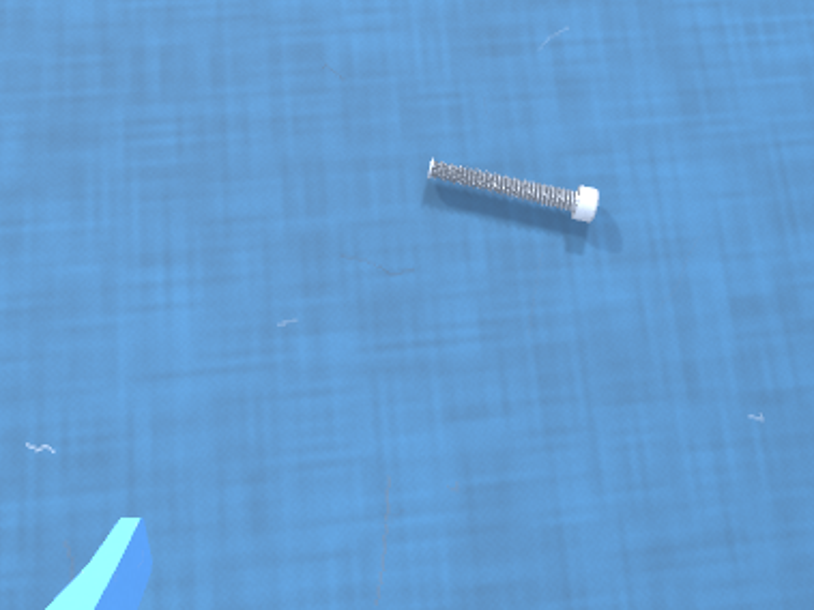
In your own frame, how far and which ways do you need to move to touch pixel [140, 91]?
Left: 8 centimetres, up: 2 centimetres and forward: 12 centimetres
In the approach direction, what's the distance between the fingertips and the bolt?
10 centimetres
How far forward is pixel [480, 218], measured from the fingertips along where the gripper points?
10 centimetres
